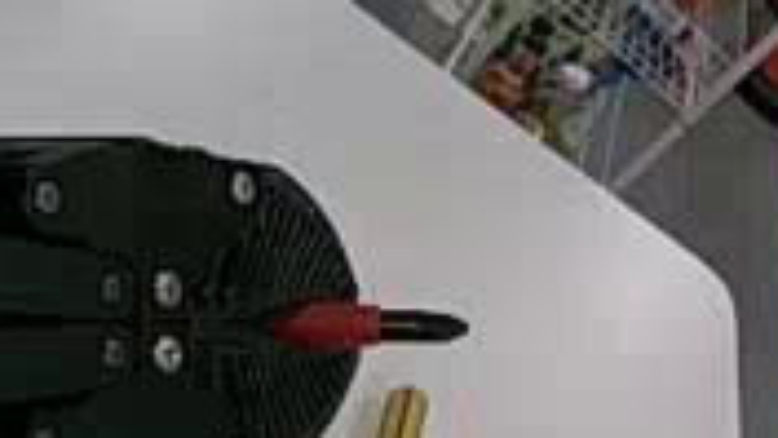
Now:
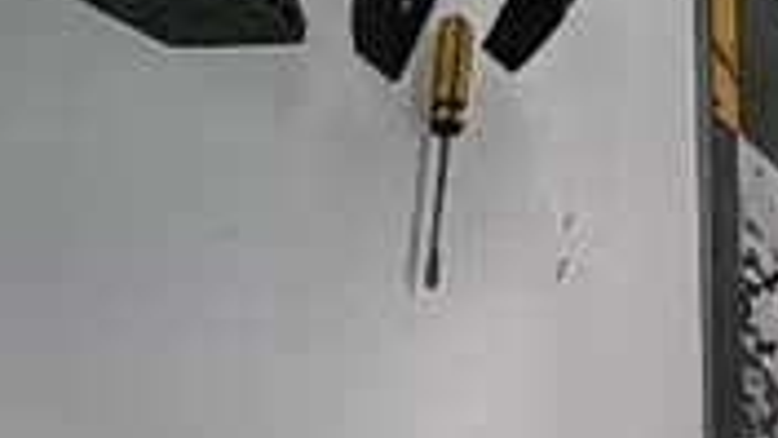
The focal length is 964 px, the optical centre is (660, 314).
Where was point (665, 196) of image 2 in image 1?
out of view
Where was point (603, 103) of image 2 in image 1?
out of view
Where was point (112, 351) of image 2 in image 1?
out of view
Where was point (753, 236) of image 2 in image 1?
out of view
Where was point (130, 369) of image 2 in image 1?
out of view
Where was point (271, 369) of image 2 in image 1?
out of view
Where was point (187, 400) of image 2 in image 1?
out of view
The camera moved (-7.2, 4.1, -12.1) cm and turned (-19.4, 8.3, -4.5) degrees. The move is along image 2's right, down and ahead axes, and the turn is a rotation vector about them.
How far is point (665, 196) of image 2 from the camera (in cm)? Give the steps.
Same point in image 1: out of view, so can't triangulate
Depth ≈ 71.2 cm
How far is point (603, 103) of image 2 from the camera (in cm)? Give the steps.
Same point in image 1: out of view, so can't triangulate
Depth ≈ 68.8 cm
